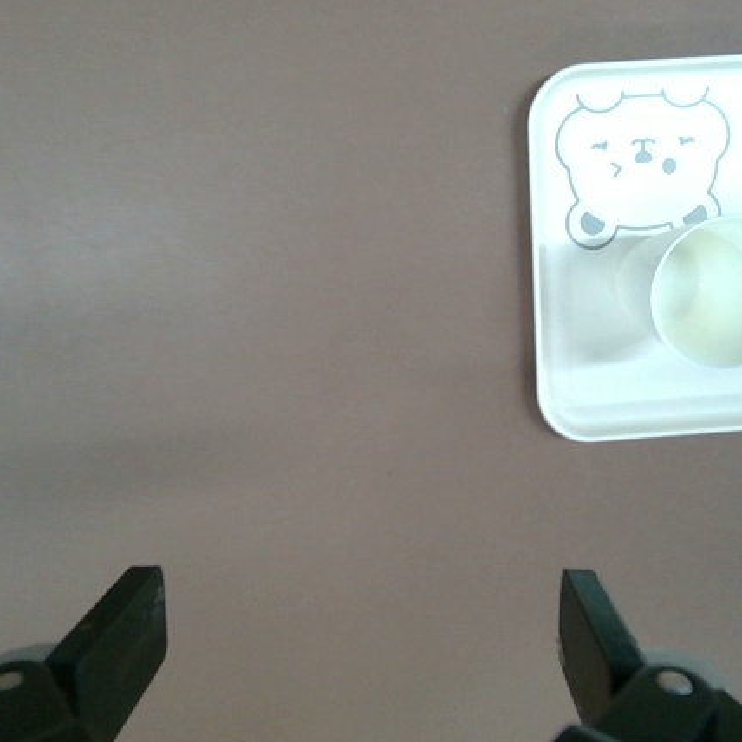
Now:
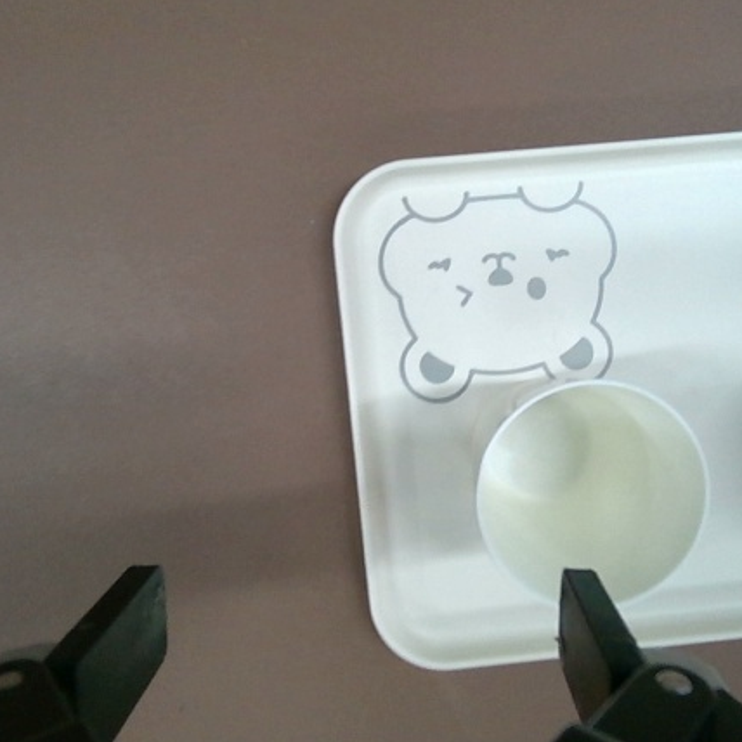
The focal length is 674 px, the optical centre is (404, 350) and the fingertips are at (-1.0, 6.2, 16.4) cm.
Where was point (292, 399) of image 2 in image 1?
[486, 244]
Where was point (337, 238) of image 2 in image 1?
[530, 123]
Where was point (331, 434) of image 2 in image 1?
[513, 272]
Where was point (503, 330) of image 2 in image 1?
[643, 196]
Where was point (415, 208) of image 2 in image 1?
[584, 102]
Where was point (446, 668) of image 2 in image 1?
[589, 441]
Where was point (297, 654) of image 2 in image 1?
[478, 432]
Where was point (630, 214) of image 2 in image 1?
out of view
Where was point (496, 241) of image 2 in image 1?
[642, 129]
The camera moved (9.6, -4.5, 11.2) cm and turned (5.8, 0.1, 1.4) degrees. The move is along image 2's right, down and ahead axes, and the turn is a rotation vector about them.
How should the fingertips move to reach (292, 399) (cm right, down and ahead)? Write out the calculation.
Same point in image 1: (486, 244)
Lens distortion: small
With the camera's turn undone = (486, 244) rotated by (-5.8, -0.1, -1.4) degrees = (482, 311)
Shift in x = 482 - 292 = 190 px
Pixels from centre = 482 - 404 = 78 px
Depth = (focal length * move right - pixels from centre * move ahead) / shift = (674 * 9.6 - 78 * 11.2) / 190 = (6470.4 - 873.6) / 190 = 5596.8 / 190 = 29.5 cm
Right of the camera = (x - centre x) * depth / focal length = (292 - 404) * 29.5 / 674 = -4.9 cm
Down from the camera = (y - centre y) * depth / focal length = (399 - 350) * 29.5 / 674 = 2.1 cm
Offset = (right, down, depth) - fingertips = (-4.9, 2.1, 29.5) - (-1.0, 6.2, 16.4) = (-3.9, -4.1, 13.1) cm
Would the fingertips close on that exact spot? no
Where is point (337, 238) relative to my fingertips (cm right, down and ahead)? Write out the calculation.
Same point in image 1: (530, 123)
Lens distortion: small
With the camera's turn undone = (530, 123) rotated by (-5.8, -0.1, -1.4) degrees = (521, 194)
Shift in x = 521 - 337 = 184 px
Pixels from centre = 521 - 404 = 117 px
Depth = (focal length * move right - pixels from centre * move ahead) / shift = (674 * 9.6 - 117 * 11.2) / 184 = (6470.4 - 1310.4) / 184 = 5160 / 184 = 28.0 cm
Right of the camera = (x - centre x) * depth / focal length = (337 - 404) * 28.0 / 674 = -2.8 cm
Down from the camera = (y - centre y) * depth / focal length = (238 - 350) * 28.0 / 674 = -4.7 cm
Offset = (right, down, depth) - fingertips = (-2.8, -4.7, 28.0) - (-1.0, 6.2, 16.4) = (-1.8, -10.9, 11.6) cm
Would the fingertips close on that exact spot? no
